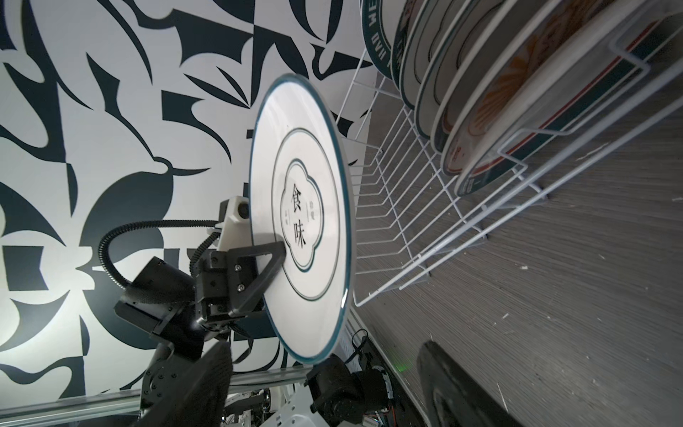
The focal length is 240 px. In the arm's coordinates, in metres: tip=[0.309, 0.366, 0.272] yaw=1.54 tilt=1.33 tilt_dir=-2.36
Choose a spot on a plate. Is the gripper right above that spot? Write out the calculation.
Plate: pixel (300, 180)
Going straight down, the gripper lands at: (659, 326)
Gap right in the picture ≈ -0.079 m
Gap up in the picture ≈ 0.100 m
Picture right, in the arm's axes = (cos(yaw), sin(yaw)) = (cos(1.54), sin(1.54)) = (0.031, 1.000)
Picture up, in the arm's axes = (-sin(yaw), cos(yaw)) = (-1.000, 0.031)
Move = gap right · picture right + gap up · picture up = -0.079 · (0.031, 1.000) + 0.100 · (-1.000, 0.031) = (-0.102, -0.076) m
New position = tip + move = (0.309, 0.366) + (-0.102, -0.076) = (0.207, 0.290) m
Distance to move = √((-0.102)² + (-0.076)²) = 0.127 m
Lined up (within 0.02 m)? 0.127 ≥ 0.02, so no
